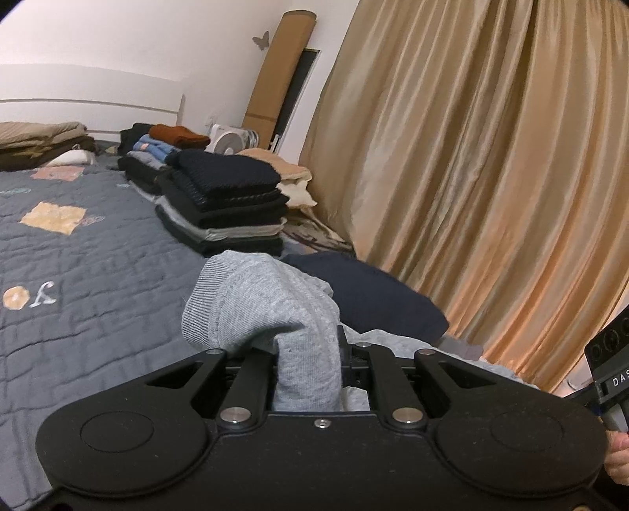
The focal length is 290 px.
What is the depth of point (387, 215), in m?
1.44
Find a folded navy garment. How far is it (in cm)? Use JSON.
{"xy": [377, 302], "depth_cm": 51.2}
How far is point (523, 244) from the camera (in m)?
1.02
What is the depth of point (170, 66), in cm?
134.8
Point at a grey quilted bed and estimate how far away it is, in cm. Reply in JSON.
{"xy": [86, 252], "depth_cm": 49.1}
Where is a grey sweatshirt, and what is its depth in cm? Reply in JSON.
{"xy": [270, 302], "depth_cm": 9.2}
